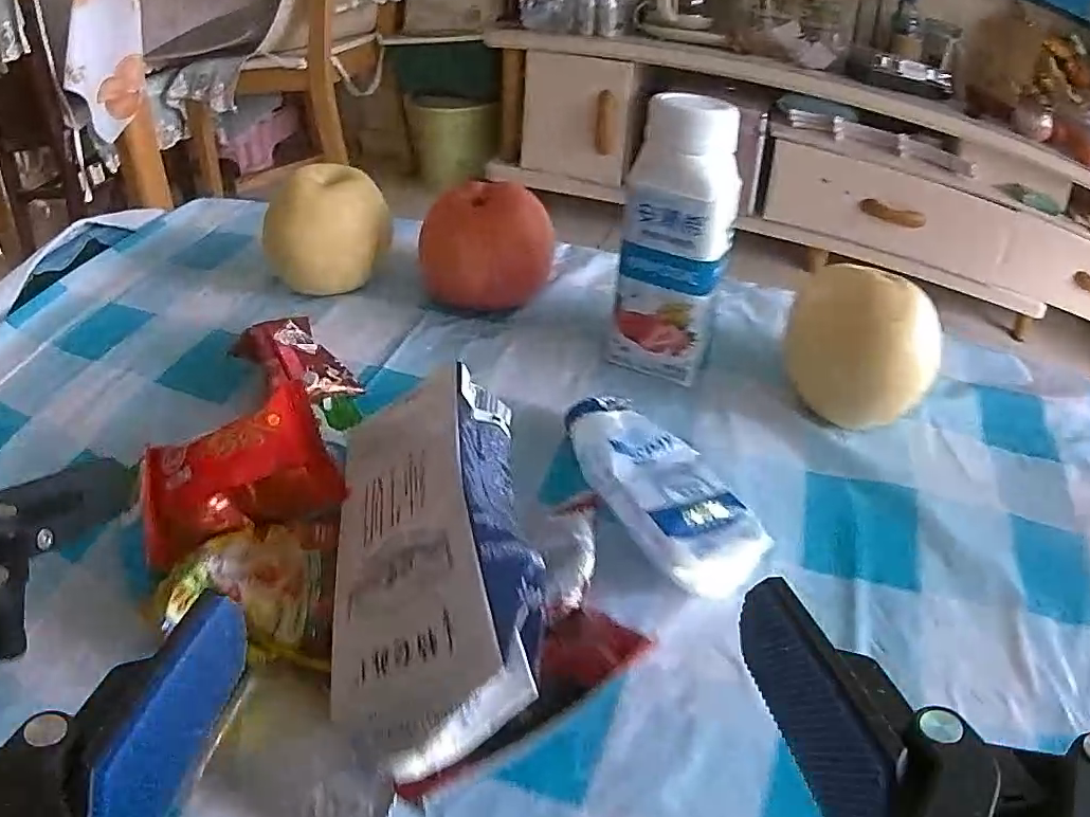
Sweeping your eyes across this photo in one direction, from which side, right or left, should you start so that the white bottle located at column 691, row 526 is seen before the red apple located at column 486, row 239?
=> Right
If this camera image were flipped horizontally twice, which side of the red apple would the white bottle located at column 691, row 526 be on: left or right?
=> Right
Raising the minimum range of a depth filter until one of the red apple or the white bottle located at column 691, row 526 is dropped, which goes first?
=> The white bottle
